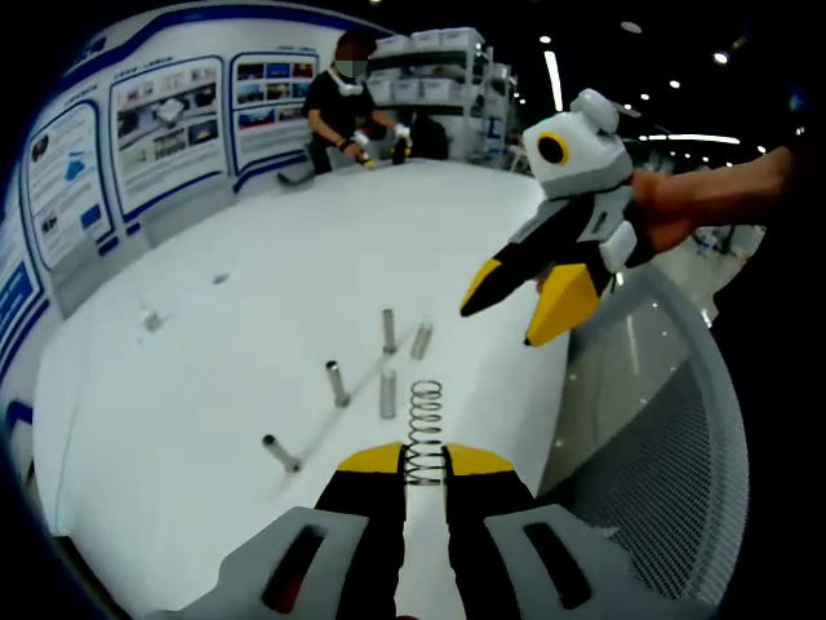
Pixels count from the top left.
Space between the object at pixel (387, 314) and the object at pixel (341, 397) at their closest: 7.1 centimetres
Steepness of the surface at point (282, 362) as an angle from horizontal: 0 deg
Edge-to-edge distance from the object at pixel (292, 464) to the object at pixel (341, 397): 7.0 centimetres
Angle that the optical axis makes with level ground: 39 deg
